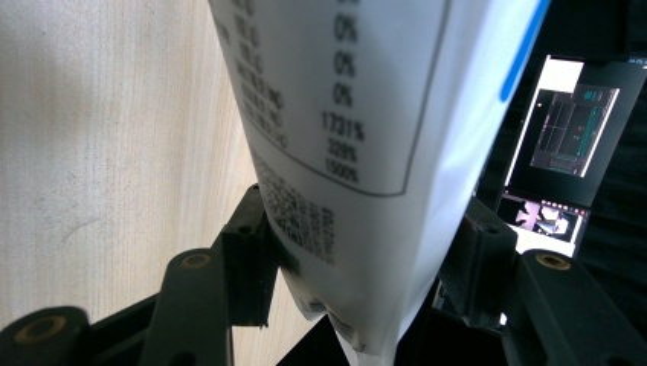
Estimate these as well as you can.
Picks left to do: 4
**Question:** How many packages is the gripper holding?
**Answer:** Just one

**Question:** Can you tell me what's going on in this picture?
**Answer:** A black gripper holds a white package with printed nutrition-style text over a pale wooden surface, with lit screens in the dark area to the right.

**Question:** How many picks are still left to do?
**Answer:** 4 picks

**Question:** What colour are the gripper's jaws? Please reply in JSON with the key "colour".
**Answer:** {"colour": "black"}

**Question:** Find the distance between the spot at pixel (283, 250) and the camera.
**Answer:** about 81mm

